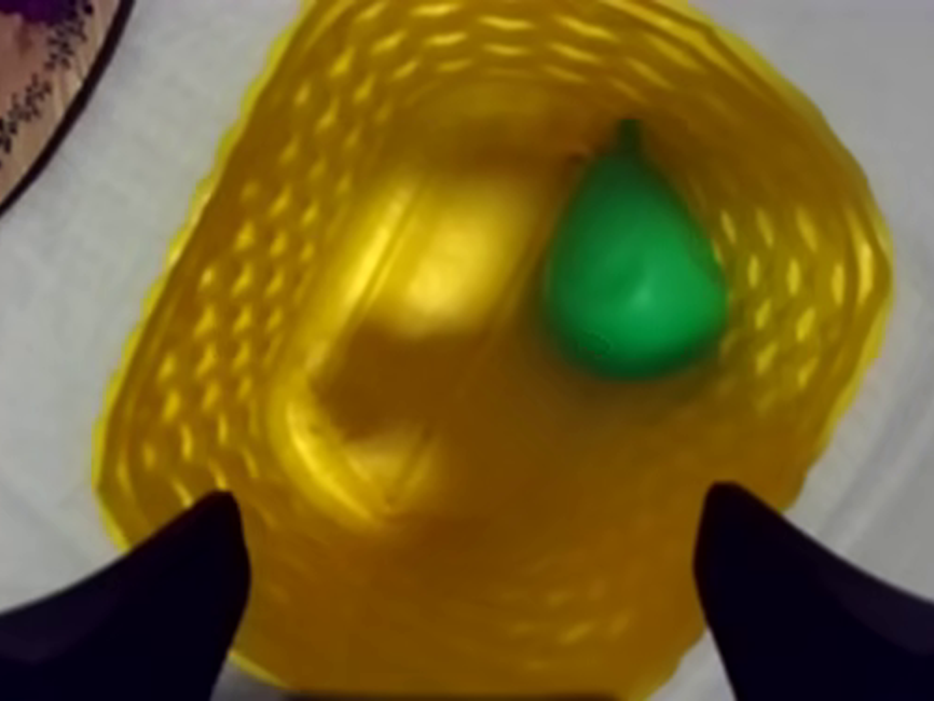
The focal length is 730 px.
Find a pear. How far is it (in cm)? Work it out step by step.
Location: (627, 280)
Edges: (572, 193), (677, 372)
Span in pixels = √((677 - 572)² + (372 - 193)²) = 208 px
Actual span ≈ 7.3 cm
Depth = focal length × actual span / span in pixels = 730 × 7.3 / 208 = 25.6 cm
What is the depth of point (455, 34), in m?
0.207
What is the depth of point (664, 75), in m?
0.199
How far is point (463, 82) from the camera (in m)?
0.237
